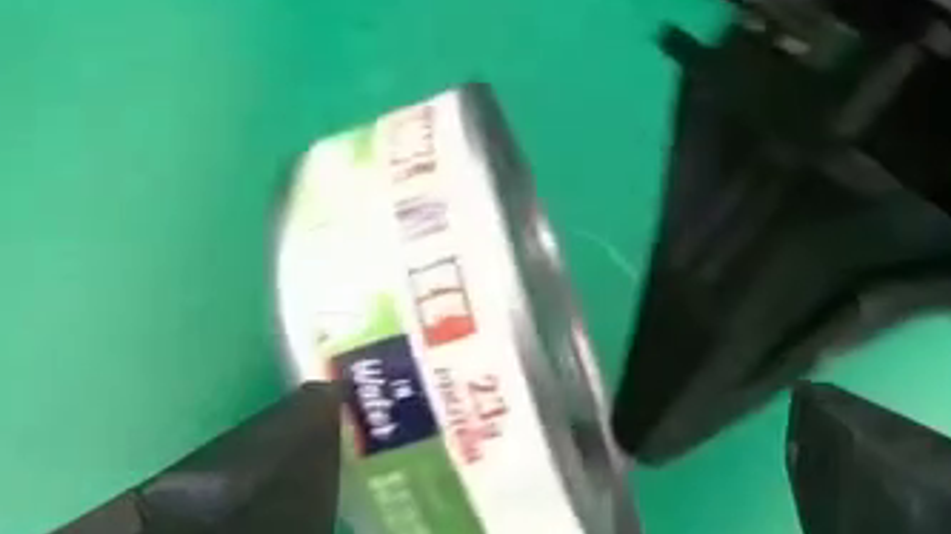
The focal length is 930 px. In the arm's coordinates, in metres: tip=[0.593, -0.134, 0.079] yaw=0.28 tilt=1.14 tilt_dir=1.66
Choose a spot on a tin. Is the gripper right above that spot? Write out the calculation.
Tin: pixel (452, 358)
Where the gripper would land: (456, 519)
Offset right in the picture ≈ -0.007 m
Offset up in the picture ≈ 0.016 m
Picture right, in the arm's axes = (cos(yaw), sin(yaw)) = (cos(0.28), sin(0.28)) = (0.961, 0.276)
Picture up, in the arm's axes = (-sin(yaw), cos(yaw)) = (-0.276, 0.961)
Move = offset right · picture right + offset up · picture up = -0.007 · (0.961, 0.276) + 0.016 · (-0.276, 0.961) = (-0.011, 0.013) m
Goal = tip + move = (0.593, -0.134) + (-0.011, 0.013) = (0.582, -0.121) m
Length of the move = √((-0.011)² + 0.013²) = 0.017 m
Lined up (within 0.02 m)? 0.017 < 0.02, so yes
